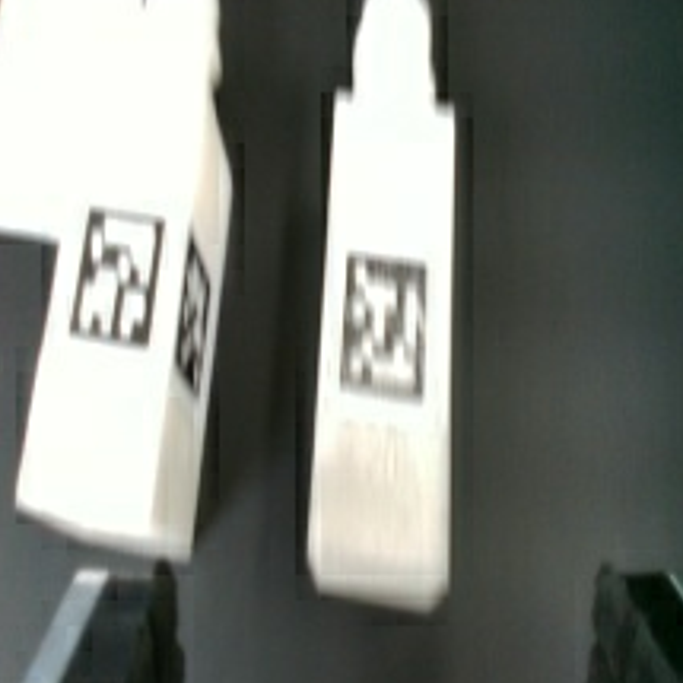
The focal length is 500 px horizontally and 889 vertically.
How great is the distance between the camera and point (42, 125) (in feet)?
0.526

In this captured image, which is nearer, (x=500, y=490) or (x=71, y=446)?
(x=71, y=446)

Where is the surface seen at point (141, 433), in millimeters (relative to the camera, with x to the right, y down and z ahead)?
(-45, 12, 113)

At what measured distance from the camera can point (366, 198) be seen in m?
0.122

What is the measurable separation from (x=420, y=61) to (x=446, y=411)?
0.058 meters

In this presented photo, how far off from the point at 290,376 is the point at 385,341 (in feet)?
0.133

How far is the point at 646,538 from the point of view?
0.444ft

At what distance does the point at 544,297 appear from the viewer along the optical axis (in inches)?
5.85

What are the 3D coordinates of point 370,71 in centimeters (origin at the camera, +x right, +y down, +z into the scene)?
(0.8, -4.1, 13.6)

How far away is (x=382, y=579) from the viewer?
4.17 inches

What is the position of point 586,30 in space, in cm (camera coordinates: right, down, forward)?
(8.1, -5.8, 16.5)

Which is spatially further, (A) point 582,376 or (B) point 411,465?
(A) point 582,376

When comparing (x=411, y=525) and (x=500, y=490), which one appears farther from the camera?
(x=500, y=490)

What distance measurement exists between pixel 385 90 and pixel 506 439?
64mm

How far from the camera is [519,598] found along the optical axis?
133mm

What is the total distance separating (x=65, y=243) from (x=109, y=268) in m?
0.012

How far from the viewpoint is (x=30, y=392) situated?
146mm

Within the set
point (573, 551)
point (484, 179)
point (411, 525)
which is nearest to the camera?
point (411, 525)

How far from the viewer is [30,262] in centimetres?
15.3

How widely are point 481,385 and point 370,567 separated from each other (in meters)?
0.055

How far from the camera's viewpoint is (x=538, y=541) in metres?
0.136

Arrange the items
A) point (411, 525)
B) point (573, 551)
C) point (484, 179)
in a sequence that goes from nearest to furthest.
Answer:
point (411, 525), point (573, 551), point (484, 179)

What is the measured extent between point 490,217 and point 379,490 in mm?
71
